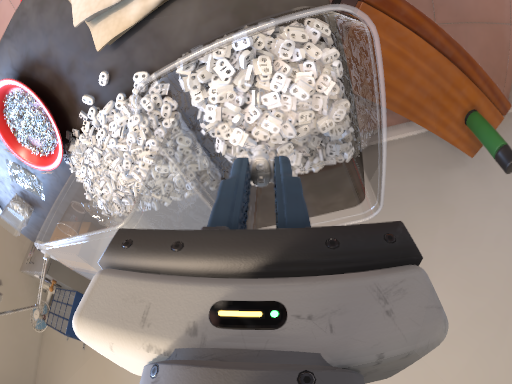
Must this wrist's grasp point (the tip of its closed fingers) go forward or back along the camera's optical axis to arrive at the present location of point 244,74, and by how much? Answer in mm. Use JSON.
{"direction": "forward", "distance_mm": 56}

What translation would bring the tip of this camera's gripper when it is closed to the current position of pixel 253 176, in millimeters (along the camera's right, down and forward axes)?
(-6, 5, -4)

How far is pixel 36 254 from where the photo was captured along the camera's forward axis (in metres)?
1.077

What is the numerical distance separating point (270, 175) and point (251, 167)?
0.014 metres

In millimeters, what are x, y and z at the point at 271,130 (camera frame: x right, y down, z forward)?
(17, -67, 248)

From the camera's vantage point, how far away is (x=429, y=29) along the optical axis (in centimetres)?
39.6

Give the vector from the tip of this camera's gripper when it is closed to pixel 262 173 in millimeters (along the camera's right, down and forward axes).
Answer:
(0, 3, -4)

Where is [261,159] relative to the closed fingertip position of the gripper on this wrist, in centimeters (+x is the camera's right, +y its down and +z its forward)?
(-0.1, -0.5, -1.1)

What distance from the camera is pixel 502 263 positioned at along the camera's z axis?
480 millimetres

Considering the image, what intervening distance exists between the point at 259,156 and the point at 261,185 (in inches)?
0.83

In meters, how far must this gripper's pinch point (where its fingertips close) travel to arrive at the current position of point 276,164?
0.019

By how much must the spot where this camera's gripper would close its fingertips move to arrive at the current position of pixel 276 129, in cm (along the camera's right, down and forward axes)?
(1.8, -5.3, 8.8)

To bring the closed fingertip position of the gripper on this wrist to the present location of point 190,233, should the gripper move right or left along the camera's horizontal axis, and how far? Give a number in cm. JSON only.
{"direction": "left", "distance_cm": 2.7}

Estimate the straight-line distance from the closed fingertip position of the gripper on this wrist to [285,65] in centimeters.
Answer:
12.2

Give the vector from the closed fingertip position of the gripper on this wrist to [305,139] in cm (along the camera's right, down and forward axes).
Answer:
(5.6, -4.8, 11.3)

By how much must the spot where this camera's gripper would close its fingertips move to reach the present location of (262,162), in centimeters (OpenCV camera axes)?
(0.0, -0.3, -1.0)

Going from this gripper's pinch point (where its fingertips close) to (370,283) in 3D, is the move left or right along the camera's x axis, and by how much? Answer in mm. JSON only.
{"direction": "right", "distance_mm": 27}

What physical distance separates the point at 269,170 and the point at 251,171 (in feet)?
0.040

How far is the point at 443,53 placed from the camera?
43.9cm

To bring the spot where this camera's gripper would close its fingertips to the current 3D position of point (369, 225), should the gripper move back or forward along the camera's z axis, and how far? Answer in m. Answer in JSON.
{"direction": "back", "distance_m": 0.088}
